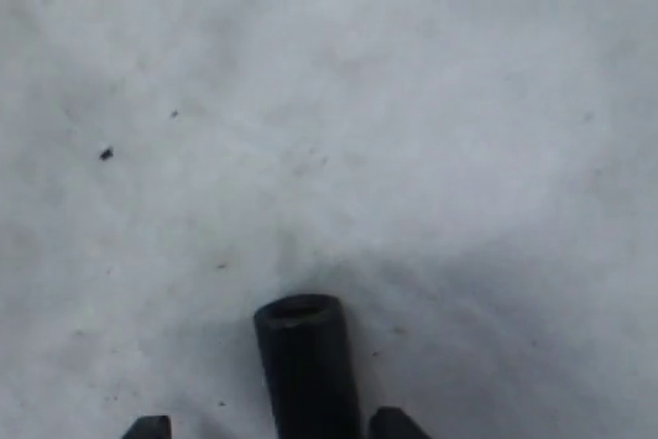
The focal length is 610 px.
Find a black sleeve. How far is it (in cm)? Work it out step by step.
Position in the image: (308, 383)
Endpoints: (270, 395), (355, 380)
Size in pixels = √((355 - 270)² + (395 - 380)²) = 86 px
Physical size ≈ 1.8 cm
Depth = focal length × physical size / size in pixels = 610 × 1.8 / 86 = 12.8 cm
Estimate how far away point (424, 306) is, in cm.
13.2
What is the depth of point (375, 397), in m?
0.14
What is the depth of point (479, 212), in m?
0.13
